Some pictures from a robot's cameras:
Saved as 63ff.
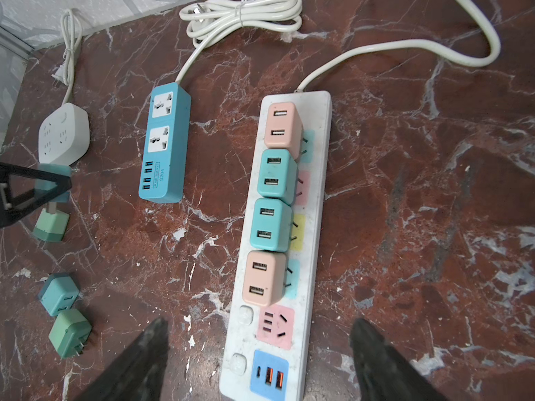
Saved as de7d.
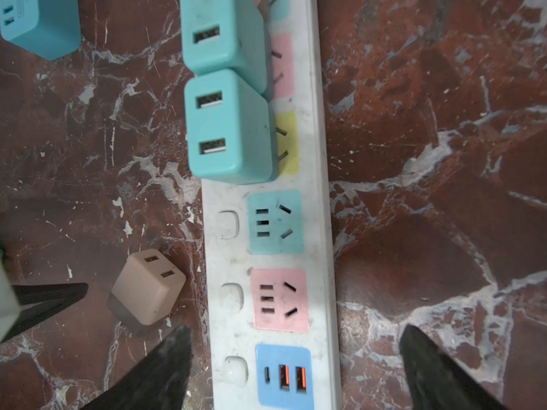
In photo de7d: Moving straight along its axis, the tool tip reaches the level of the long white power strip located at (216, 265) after 56 mm.
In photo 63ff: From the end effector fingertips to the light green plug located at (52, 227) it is 441 mm.
